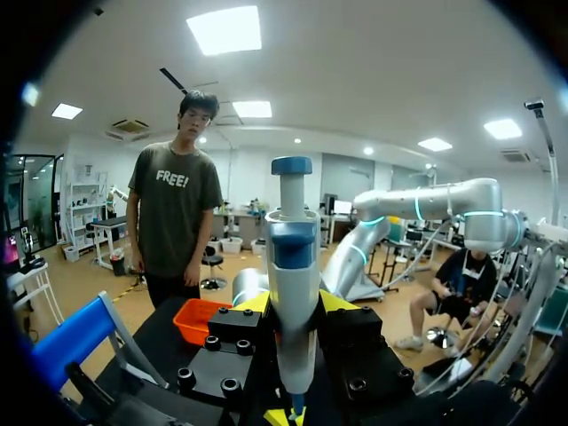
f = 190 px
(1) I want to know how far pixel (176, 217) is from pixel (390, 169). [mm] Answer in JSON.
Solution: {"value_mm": 6236}
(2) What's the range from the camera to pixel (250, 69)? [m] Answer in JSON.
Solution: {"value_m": 1.562}
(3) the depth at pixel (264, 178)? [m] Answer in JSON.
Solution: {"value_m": 5.052}
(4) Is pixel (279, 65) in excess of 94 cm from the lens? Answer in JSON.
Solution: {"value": true}
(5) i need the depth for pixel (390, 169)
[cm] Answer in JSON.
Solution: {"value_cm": 541.9}
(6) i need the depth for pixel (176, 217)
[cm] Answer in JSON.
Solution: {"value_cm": 69.1}
